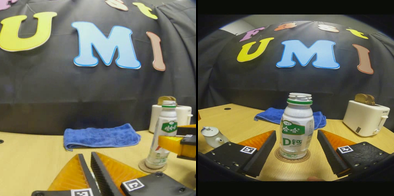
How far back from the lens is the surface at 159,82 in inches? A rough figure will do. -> 34 inches
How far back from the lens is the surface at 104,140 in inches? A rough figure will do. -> 22 inches
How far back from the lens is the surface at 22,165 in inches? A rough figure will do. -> 11 inches
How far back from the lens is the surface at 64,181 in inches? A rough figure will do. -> 3 inches
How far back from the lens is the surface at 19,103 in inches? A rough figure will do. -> 22 inches
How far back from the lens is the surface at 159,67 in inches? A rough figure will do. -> 33 inches
